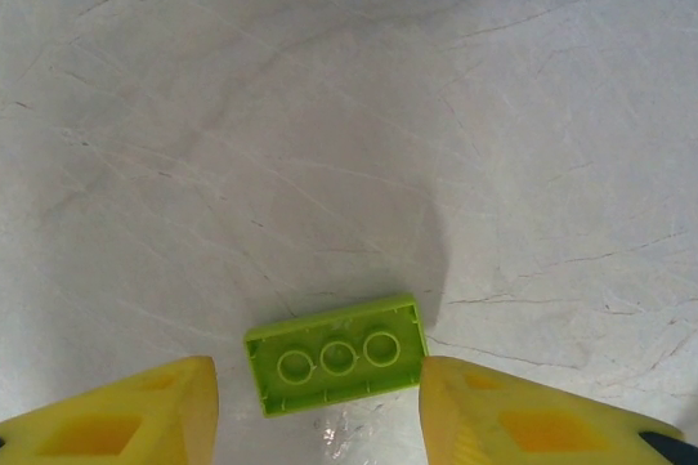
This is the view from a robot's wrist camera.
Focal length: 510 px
[INFO] distance from fingertips to the upside-down lime brick at (336, 367): 10 cm.
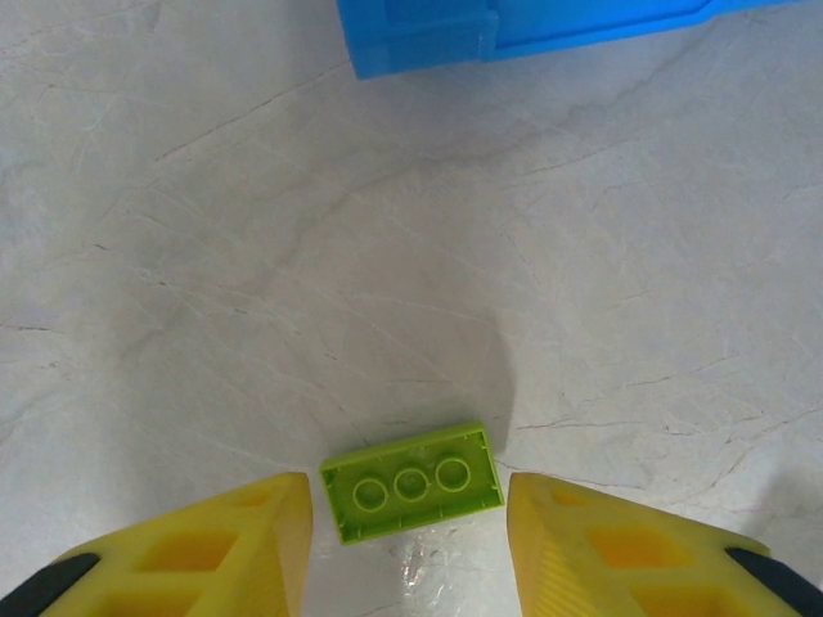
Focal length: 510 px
[INFO] distance from fingertips to the upside-down lime brick at (412, 482): 10 cm.
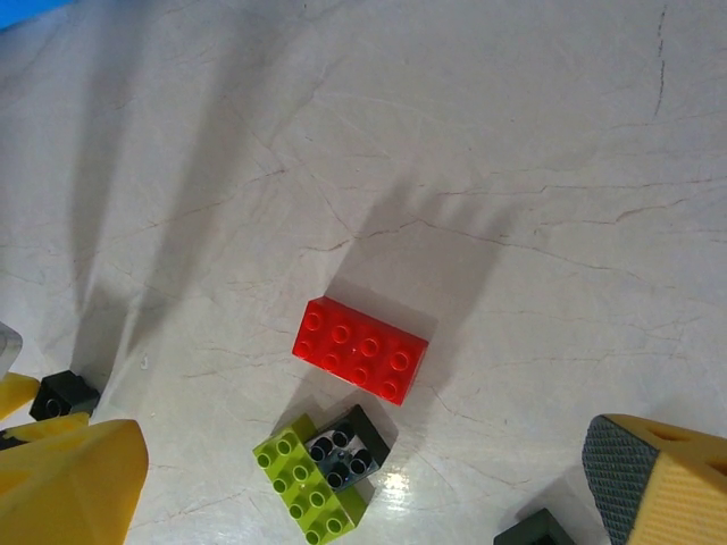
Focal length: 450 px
[INFO] distance from fingertips to the lime brick at (298, 491): 17 cm.
